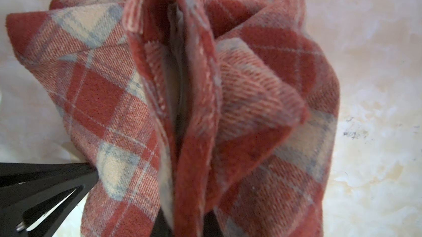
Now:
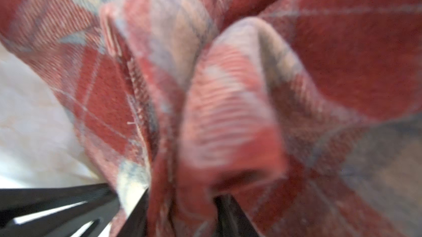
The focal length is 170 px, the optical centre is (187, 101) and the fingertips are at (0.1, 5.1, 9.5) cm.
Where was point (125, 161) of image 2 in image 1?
[104, 142]
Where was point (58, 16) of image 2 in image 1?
[60, 43]
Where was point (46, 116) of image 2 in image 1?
[35, 114]
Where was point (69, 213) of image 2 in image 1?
[61, 180]
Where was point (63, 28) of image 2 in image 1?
[62, 50]
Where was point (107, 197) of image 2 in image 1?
[89, 170]
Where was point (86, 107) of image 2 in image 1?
[74, 105]
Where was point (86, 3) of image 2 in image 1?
[79, 36]
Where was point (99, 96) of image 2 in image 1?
[86, 97]
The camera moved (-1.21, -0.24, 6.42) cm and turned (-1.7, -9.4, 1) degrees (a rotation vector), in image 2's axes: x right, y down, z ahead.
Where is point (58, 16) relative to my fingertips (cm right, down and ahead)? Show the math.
Same point in image 1: (60, 43)
Lens distortion: small
With the camera's turn undone = (60, 43) rotated by (1.7, 9.4, -1) degrees = (97, 45)
Disparity in x = 97 − 58 = 39 px
Pixels from centre = 97 − 187 = -90 px
Depth = (focal length × move right − pixels from centre × move ahead) / disparity = (170 × (-1.21) − (-90) × 6.42) / 39 = (-205.7 − (-577.8)) / 39 = 372.1 / 39 = 9.5 cm
Right of the camera ≈ -7.2 cm
Down from the camera ≈ -4.5 cm
Offset = (right, down, depth) − fingertips = (-7.2, -4.5, 9.5) − (0.1, 5.1, 9.5) = (-7.3, -9.6, 0.0) cm
Would closing now pinch that exact spot? no
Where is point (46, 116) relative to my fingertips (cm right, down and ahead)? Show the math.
Same point in image 1: (35, 114)
Lens distortion: small
With the camera's turn undone = (35, 114) rotated by (1.7, 9.4, -1) degrees = (79, 110)
Disparity in x = 79 − 46 = 33 px
Pixels from centre = 79 − 187 = -108 px
Depth = (focal length × move right − pixels from centre × move ahead) / disparity = (170 × (-1.21) − (-108) × 6.42) / 33 = (-205.7 − (-693.36)) / 33 = 487.66 / 33 = 14.8 cm
Right of the camera = (x − centre x) × depth / focal length = (46 − 187) × 14.8 / 170 = -12.3 cm
Down from the camera = (y − centre y) × depth / focal length = (116 − 101) × 14.8 / 170 = 1.3 cm
Offset = (right, down, depth) − fingertips = (-12.3, 1.3, 14.8) − (0.1, 5.1, 9.5) = (-12.4, -3.8, 5.3) cm
Would closing now pinch that exact spot? no
